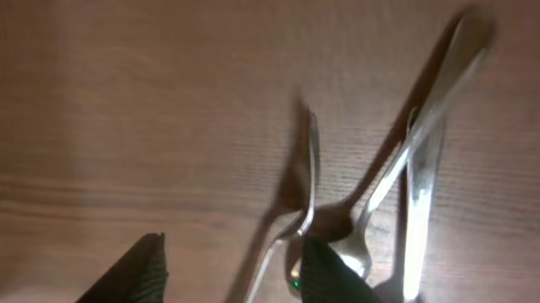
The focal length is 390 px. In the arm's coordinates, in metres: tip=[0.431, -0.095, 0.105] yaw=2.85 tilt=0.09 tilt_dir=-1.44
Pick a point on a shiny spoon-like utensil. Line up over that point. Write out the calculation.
Shiny spoon-like utensil: pixel (295, 231)
Where the gripper would land: (238, 101)
Gap right in the picture: about 0.035 m
Gap up in the picture: about -0.078 m
Picture right, in the arm's axes = (cos(yaw), sin(yaw)) = (cos(2.85), sin(2.85)) = (-0.958, 0.287)
Picture up, in the arm's axes = (-sin(yaw), cos(yaw)) = (-0.287, -0.958)
Move = gap right * picture right + gap up * picture up = 0.035 * (-0.958, 0.287) + (-0.078) * (-0.287, -0.958) = (-0.011, 0.085) m
Goal = tip + move = (0.431, -0.095) + (-0.011, 0.085) = (0.420, -0.010) m
Length of the move = sqrt((-0.011)^2 + 0.085^2) = 0.086 m
Lined up to begin with (within 0.02 m)? 0.086 >= 0.02, so no
